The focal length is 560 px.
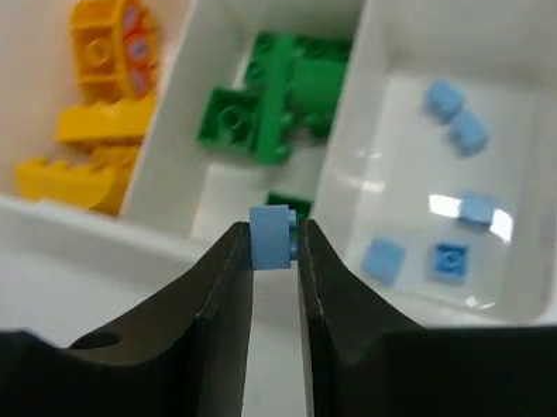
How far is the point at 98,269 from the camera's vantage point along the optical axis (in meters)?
0.33

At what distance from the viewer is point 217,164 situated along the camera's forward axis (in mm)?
310

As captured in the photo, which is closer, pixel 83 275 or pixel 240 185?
pixel 240 185

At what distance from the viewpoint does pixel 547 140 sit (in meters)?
0.22

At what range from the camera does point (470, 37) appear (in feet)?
0.83

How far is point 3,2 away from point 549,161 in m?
0.27

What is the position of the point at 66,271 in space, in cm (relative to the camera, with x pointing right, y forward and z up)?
(-12.4, 33.3, -3.6)

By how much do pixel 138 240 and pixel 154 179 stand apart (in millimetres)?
57

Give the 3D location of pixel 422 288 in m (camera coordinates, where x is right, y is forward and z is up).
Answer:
(0.068, 0.263, -0.037)

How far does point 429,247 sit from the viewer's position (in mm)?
265

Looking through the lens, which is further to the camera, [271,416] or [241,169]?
[241,169]

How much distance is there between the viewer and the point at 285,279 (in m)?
0.29

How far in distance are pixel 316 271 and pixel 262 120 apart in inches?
6.65

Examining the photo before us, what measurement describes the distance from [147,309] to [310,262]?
3.4 cm

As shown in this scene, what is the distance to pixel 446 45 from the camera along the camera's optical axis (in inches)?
10.41

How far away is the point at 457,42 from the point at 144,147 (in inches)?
6.14

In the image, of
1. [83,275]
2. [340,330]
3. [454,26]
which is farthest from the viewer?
[83,275]

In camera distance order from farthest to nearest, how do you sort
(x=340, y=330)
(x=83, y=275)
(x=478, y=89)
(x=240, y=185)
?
(x=83, y=275), (x=240, y=185), (x=478, y=89), (x=340, y=330)

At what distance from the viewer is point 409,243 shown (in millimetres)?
269

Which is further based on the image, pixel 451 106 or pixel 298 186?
pixel 298 186

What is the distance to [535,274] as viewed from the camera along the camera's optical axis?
0.20m

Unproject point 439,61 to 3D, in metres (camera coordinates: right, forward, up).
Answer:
(0.082, 0.276, 0.075)

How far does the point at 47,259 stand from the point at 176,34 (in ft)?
0.52
